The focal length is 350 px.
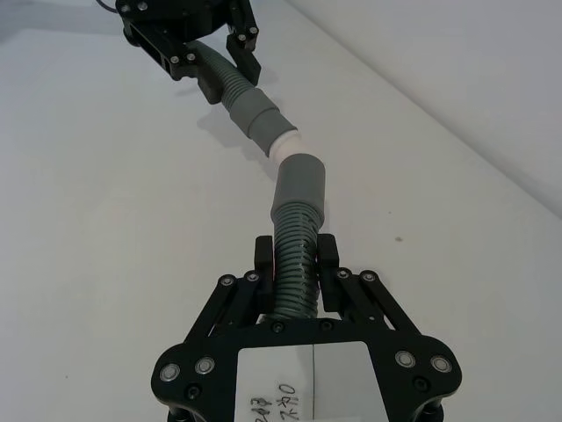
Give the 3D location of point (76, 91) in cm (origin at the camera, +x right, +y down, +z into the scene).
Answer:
(-23.8, -13.7, 39.4)

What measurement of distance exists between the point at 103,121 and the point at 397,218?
30.8cm

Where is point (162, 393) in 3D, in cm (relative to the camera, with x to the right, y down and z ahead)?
(-3.5, 5.3, 9.9)

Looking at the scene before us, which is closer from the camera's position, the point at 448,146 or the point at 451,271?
the point at 451,271

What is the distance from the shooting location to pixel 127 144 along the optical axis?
33.4cm

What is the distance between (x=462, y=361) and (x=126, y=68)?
1.521 ft

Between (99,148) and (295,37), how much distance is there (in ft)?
1.02

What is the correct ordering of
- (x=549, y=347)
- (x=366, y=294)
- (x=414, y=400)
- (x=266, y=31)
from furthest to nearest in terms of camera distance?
(x=266, y=31), (x=549, y=347), (x=366, y=294), (x=414, y=400)

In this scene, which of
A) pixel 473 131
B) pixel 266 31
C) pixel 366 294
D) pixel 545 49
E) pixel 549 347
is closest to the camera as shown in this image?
pixel 366 294

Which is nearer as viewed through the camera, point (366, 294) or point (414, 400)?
point (414, 400)

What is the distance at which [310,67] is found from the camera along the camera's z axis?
1.414 feet

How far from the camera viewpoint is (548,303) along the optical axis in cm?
22.7

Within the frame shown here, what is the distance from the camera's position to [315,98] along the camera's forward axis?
1.261 ft

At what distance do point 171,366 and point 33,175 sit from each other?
0.29 meters

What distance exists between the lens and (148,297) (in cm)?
23.0

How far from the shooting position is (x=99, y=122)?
0.36 m

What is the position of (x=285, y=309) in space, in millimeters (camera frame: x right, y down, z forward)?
(1, 42, 145)

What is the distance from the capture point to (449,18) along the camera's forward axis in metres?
0.33

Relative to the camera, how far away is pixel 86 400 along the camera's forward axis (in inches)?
7.42

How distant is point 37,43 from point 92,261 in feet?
1.30

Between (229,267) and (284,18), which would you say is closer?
(229,267)

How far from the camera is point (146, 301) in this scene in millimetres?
228
